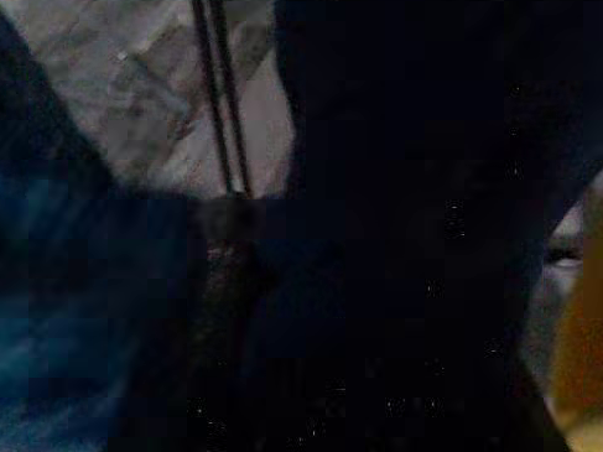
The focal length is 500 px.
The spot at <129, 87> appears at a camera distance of 101.6 centimeters.
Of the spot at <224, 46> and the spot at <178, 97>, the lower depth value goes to the spot at <224, 46>.
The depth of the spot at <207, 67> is 66.3 centimeters.
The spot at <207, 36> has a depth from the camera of 64.0 centimeters.
